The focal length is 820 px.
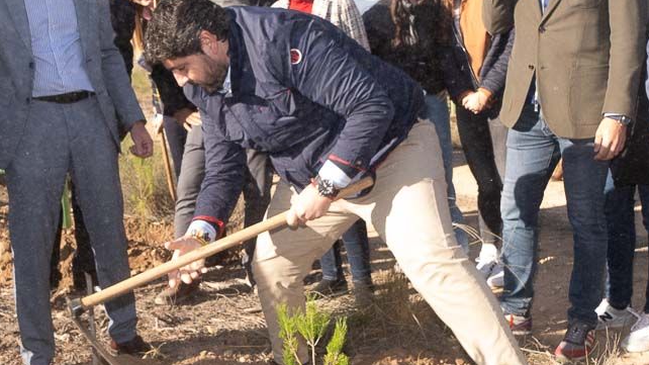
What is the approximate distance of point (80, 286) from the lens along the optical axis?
4986 millimetres

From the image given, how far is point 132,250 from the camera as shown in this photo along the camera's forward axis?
553 centimetres

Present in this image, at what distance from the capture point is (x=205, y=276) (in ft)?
17.3

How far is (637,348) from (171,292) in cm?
235

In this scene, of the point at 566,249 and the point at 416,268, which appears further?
the point at 566,249

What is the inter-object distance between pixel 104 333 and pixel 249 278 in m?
1.18

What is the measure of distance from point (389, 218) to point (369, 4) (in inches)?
88.8

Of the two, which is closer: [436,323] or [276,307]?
[276,307]

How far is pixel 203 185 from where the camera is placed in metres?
3.42

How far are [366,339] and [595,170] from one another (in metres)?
1.39

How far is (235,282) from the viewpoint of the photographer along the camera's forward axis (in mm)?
5162

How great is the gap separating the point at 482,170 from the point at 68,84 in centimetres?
249

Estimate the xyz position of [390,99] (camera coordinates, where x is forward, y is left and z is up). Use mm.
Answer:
(3072, -244, 305)

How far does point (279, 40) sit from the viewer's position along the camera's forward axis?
116 inches

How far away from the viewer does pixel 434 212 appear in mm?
3054

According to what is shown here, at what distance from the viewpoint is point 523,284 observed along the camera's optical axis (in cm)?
415

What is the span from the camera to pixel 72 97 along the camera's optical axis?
3515mm

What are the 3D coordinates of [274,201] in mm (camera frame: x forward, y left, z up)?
(3437, 213, -82)

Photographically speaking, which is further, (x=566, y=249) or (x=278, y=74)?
(x=566, y=249)

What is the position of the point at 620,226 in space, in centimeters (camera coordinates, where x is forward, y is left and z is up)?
(430, -153, -23)

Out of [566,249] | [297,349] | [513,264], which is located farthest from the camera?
[566,249]

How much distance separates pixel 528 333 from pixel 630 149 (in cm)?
105

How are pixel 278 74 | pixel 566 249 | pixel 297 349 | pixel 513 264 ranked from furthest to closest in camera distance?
pixel 566 249
pixel 513 264
pixel 297 349
pixel 278 74
